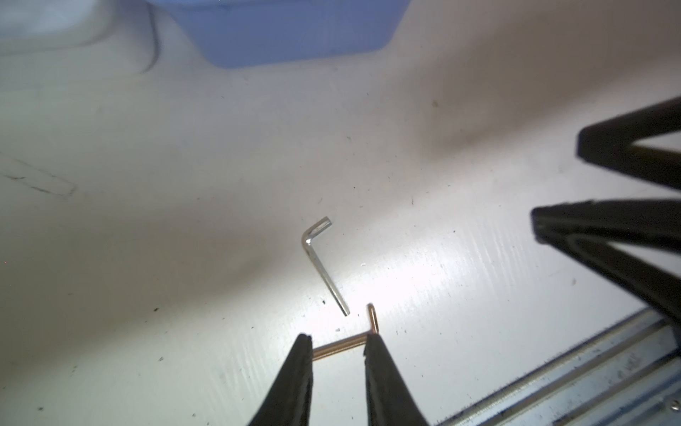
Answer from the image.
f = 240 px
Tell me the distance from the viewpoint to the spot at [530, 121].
approximately 19.4 centimetres
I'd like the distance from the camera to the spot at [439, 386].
approximately 18.9 centimetres
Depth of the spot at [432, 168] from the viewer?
approximately 18.5 centimetres
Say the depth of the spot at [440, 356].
approximately 18.9 centimetres
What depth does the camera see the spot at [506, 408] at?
approximately 19.5 centimetres
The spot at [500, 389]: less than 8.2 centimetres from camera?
no
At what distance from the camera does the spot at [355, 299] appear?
approximately 18.0 centimetres
